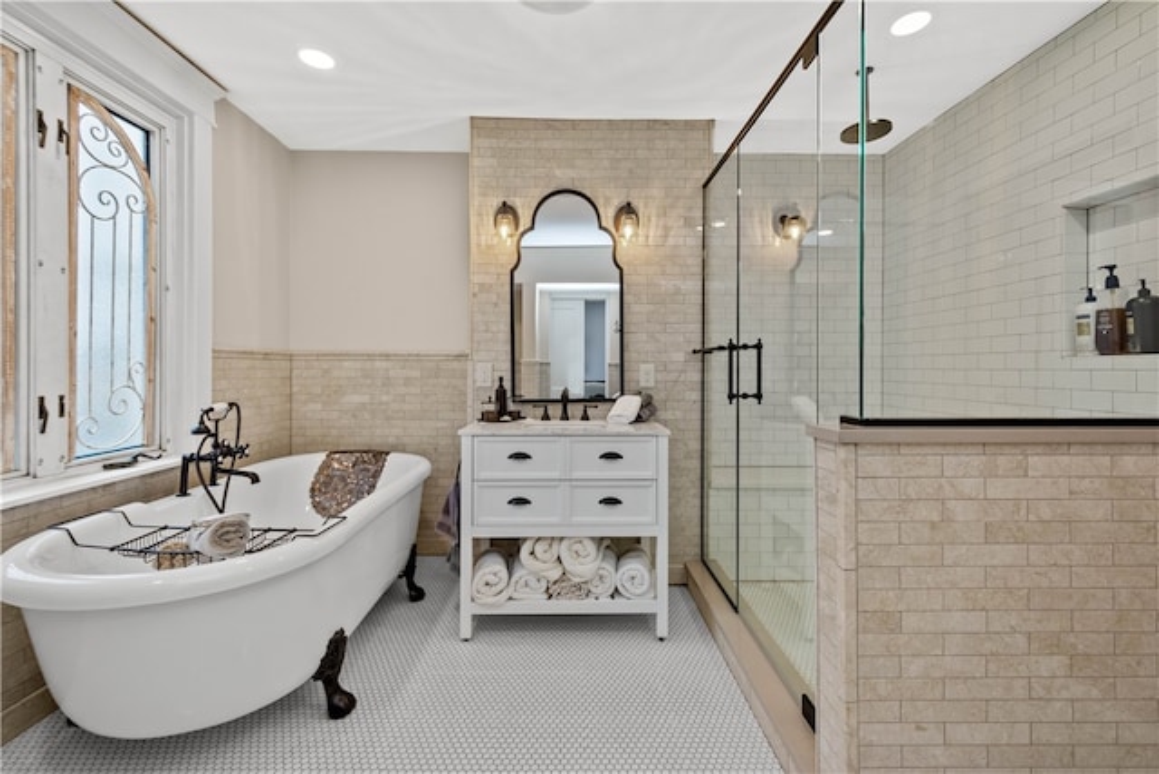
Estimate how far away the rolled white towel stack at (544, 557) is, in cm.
248.6
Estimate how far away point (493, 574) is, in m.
2.457
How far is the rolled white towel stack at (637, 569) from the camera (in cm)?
247.7
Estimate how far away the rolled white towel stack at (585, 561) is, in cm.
247.9
